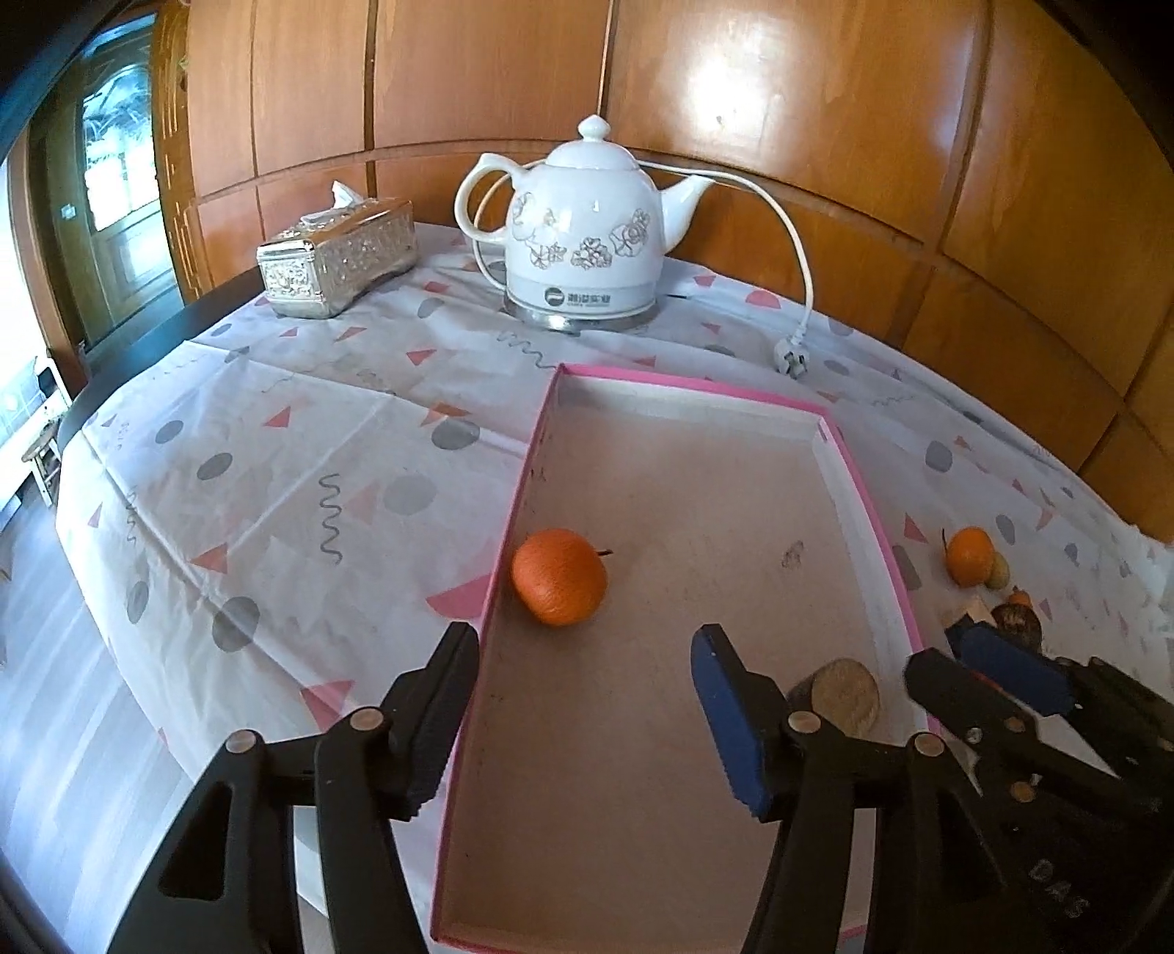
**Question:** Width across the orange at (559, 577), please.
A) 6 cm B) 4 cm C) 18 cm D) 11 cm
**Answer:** B

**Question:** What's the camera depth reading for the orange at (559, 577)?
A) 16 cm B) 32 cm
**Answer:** A

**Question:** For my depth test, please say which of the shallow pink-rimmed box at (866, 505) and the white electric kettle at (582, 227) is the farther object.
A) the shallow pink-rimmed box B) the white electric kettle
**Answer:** B

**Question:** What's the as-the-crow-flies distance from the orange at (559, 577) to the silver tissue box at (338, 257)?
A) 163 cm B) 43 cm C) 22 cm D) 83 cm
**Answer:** B

